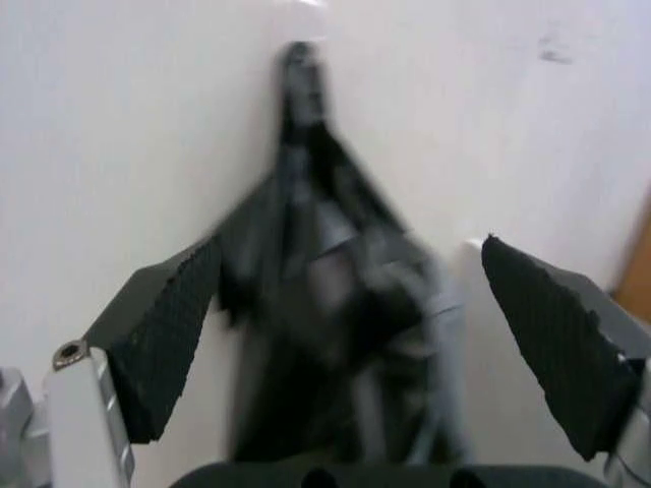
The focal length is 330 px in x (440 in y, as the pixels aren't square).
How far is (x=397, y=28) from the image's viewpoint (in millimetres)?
415

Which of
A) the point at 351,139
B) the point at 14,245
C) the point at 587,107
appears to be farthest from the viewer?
the point at 587,107

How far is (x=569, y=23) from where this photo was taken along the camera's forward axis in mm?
631

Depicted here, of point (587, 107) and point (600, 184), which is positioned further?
point (600, 184)

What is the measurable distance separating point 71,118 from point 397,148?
1.244 ft

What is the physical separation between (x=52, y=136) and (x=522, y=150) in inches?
29.93

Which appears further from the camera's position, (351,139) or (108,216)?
(351,139)

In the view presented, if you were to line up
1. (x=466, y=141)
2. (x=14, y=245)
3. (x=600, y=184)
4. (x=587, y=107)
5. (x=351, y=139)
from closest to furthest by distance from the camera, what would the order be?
(x=14, y=245)
(x=351, y=139)
(x=466, y=141)
(x=587, y=107)
(x=600, y=184)

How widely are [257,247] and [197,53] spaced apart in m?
0.145

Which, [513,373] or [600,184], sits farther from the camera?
[600,184]

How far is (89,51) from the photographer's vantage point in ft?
0.838

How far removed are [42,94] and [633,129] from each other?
4.536 ft

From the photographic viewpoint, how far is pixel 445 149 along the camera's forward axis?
21.16 inches

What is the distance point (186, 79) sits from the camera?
0.300 metres

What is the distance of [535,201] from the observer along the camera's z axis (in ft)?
2.558

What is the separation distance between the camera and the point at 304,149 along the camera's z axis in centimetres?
34.2

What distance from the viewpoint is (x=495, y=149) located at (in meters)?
0.621

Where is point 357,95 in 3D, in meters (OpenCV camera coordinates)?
(0.041, -0.144, 0.411)

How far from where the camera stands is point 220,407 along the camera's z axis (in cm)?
43.7

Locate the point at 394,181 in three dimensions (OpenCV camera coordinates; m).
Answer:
(0.105, -0.076, 0.495)

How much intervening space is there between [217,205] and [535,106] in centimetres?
64.2

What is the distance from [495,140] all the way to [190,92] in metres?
0.543

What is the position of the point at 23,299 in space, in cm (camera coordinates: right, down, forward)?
(-26.1, 3.3, 28.0)
